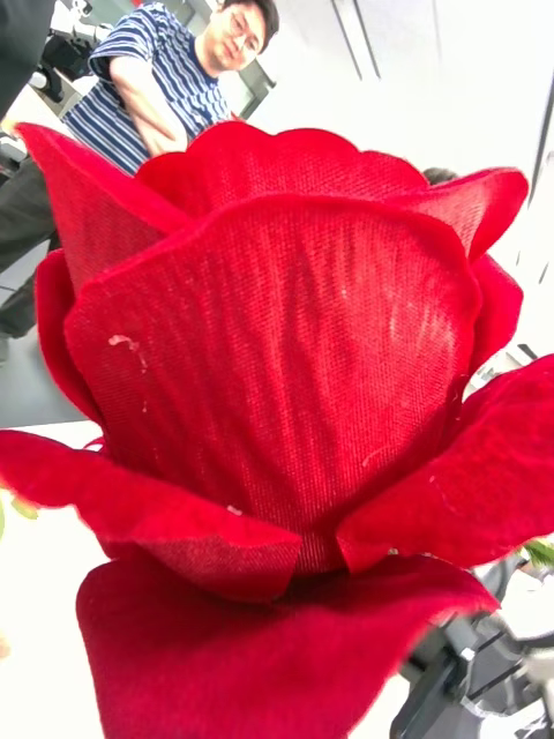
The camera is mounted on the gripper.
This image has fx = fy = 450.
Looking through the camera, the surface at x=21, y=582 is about 490 mm away.
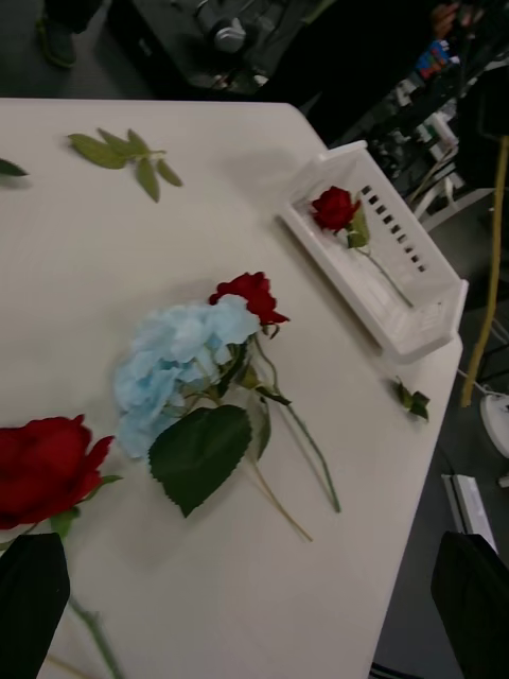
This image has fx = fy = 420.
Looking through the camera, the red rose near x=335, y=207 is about 741 mm away.
